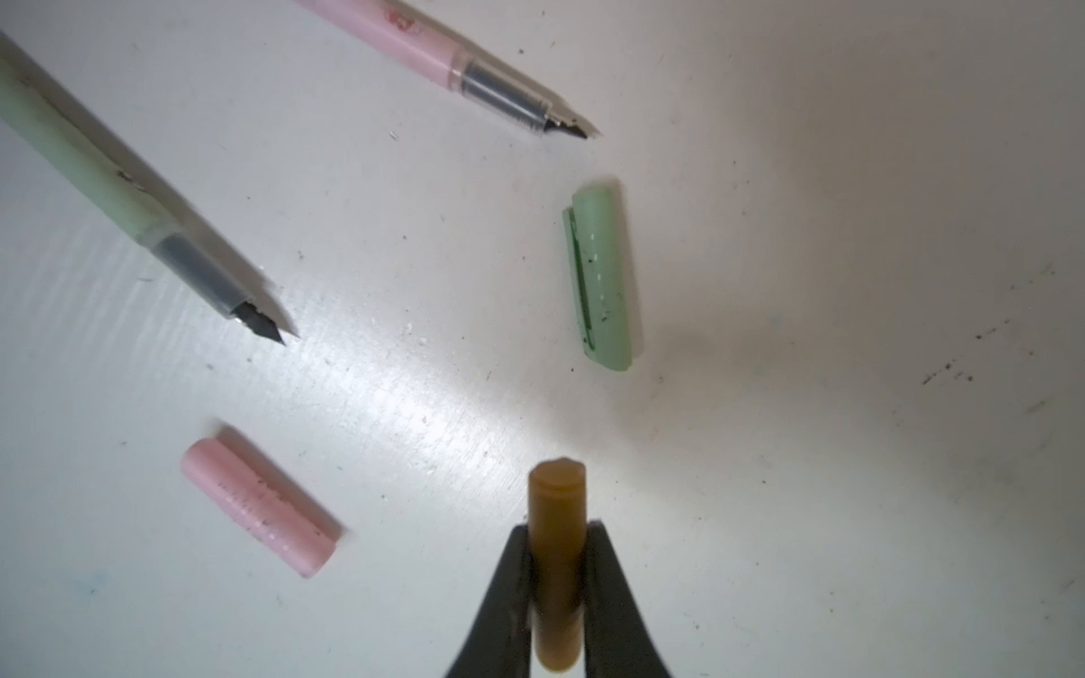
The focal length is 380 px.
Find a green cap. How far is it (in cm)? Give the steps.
Position in the image: (589, 217)
Edge pixels: (573, 283), (622, 276)
Size in the image = sqrt((622 - 573)^2 + (283 - 276)^2) = 49 px
True size ≈ 1.6 cm
Depth = focal length * true size / size in the image = 380 * 1.6 / 49 = 12.4 cm
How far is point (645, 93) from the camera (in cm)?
12.5
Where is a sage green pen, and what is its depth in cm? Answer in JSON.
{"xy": [111, 187], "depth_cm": 10.8}
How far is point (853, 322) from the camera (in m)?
0.148
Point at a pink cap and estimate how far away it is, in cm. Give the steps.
Position in the image: (212, 467)
Edge pixels: (189, 448), (323, 564)
Size in the image = sqrt((323 - 189)^2 + (564 - 448)^2) = 177 px
True size ≈ 5.7 cm
Depth = focal length * true size / size in the image = 380 * 5.7 / 177 = 12.2 cm
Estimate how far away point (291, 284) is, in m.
0.125
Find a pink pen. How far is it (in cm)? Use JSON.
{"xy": [386, 24], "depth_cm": 10.7}
